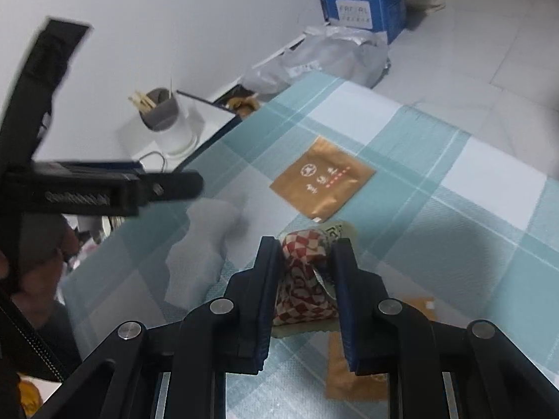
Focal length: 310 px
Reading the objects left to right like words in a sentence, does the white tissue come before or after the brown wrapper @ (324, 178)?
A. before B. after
A
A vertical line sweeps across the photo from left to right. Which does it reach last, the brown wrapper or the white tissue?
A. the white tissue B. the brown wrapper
B
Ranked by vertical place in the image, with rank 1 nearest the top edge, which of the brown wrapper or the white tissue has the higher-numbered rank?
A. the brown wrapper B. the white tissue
B
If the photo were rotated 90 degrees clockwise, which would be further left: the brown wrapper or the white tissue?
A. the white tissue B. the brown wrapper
A
